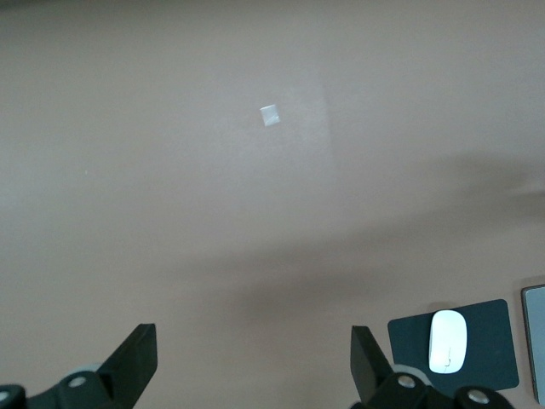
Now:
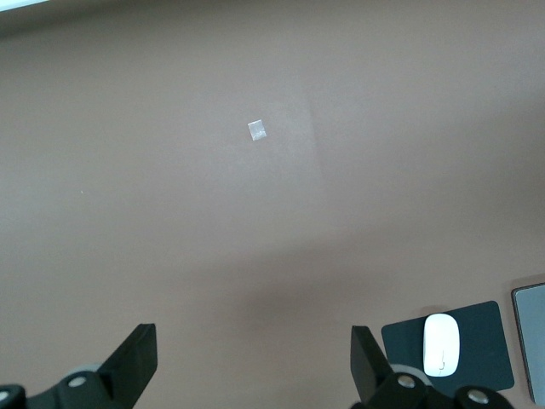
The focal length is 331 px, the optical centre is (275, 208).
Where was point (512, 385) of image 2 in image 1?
[516, 384]
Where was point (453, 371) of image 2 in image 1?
[459, 368]
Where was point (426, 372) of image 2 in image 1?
[430, 369]
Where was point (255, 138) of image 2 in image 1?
[267, 123]
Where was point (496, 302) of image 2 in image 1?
[504, 301]
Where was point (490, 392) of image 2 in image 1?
on the gripper
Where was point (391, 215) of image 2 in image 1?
[403, 208]
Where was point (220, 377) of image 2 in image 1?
[222, 366]
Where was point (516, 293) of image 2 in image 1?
[526, 292]
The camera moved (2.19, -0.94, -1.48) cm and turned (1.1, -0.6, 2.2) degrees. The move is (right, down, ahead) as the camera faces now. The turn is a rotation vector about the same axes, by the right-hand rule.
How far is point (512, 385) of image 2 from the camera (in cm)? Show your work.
In image 1: (516, 384)
Lens distortion: small
Without the rotation = (516, 384) rotated by (-1.1, 0.6, -2.2) degrees = (531, 384)
Shift in x = 531 - 512 = 19 px
Pixels from centre = 531 - 275 = 256 px
Depth = (focal length · move right - pixels from centre · move ahead) / shift = (331 · 2.19 - 256 · (-1.48)) / 19 = (724.89 - (-378.88)) / 19 = 1103.77 / 19 = 58.1 cm
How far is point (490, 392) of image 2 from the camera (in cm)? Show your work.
In image 1: it moves with the camera, so can't triangulate
Depth by eye ≈ 9.5 cm
